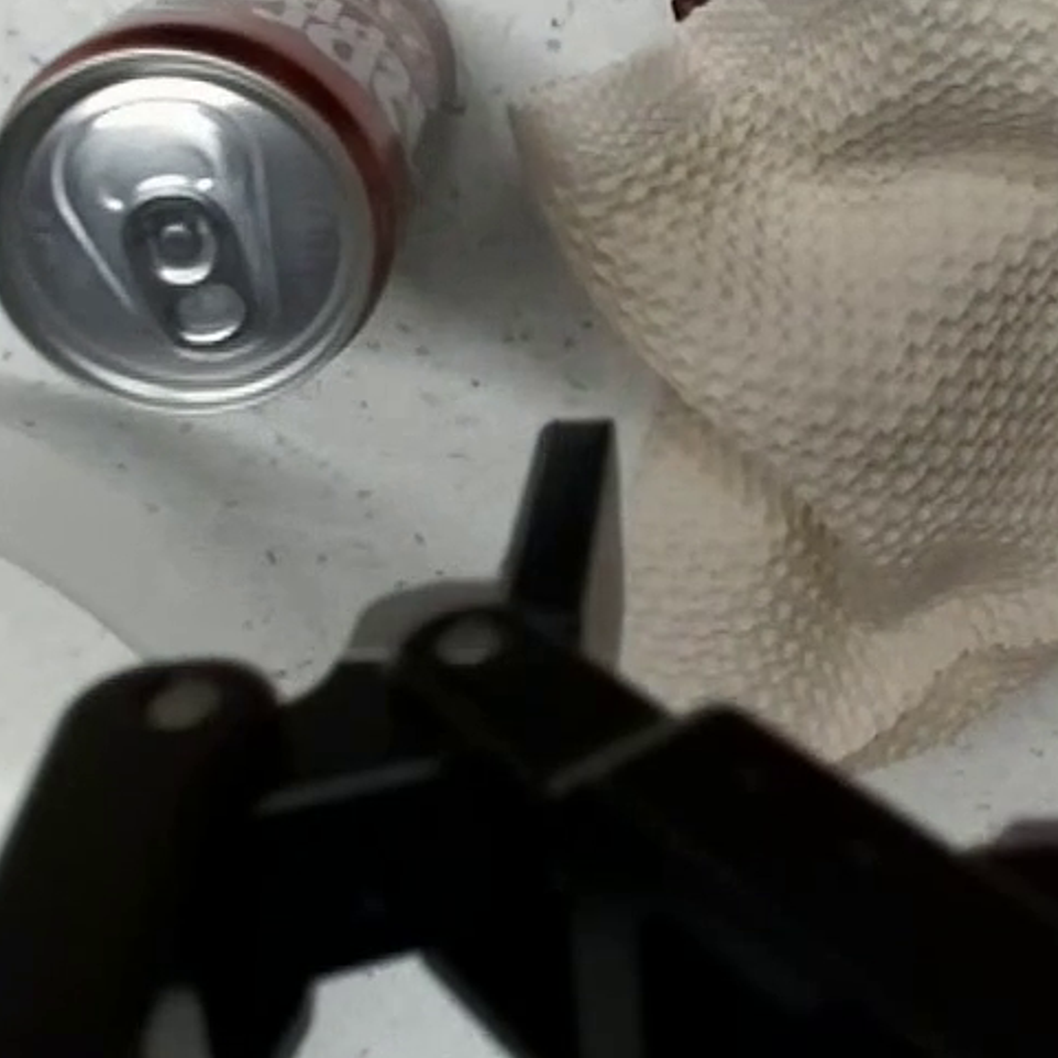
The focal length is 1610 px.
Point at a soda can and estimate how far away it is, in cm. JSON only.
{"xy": [194, 194], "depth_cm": 22.1}
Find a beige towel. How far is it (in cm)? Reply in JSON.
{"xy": [966, 205], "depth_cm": 30.1}
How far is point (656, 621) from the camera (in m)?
0.35
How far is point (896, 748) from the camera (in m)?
0.34
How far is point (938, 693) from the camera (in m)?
0.34
